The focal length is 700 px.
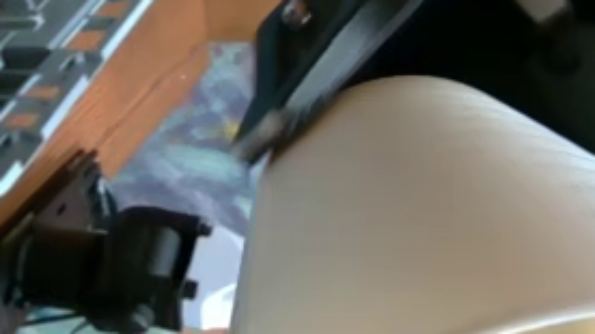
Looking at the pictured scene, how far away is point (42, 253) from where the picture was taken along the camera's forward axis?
505 millimetres

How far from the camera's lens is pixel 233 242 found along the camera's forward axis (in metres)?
0.491

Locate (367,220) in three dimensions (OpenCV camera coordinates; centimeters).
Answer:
(0.8, 0.7, 8.9)

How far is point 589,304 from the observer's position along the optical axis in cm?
6.4

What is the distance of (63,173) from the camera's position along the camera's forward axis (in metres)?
0.617

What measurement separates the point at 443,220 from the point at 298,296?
0.019m

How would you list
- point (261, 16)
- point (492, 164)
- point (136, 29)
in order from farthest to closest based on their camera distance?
point (261, 16) → point (136, 29) → point (492, 164)

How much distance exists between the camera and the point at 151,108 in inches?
32.18

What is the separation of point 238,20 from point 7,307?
1.839ft

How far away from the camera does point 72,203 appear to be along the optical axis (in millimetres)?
607

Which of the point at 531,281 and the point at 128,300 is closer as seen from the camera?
the point at 531,281

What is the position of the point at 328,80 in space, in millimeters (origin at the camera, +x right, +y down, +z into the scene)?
(6, -17, 136)

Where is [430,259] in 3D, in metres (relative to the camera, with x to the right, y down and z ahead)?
(0.014, 0.010, 0.076)

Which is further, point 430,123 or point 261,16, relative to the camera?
point 261,16

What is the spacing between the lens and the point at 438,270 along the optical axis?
0.074 m

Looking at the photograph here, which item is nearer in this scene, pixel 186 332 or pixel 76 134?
pixel 186 332

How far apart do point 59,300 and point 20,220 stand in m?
0.098

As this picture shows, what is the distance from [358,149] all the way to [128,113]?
2.198 ft

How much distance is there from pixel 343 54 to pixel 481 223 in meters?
0.062

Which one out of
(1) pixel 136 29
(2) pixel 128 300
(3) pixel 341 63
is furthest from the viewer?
(1) pixel 136 29

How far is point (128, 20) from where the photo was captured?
0.527m

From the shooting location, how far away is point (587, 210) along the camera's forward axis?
0.081m
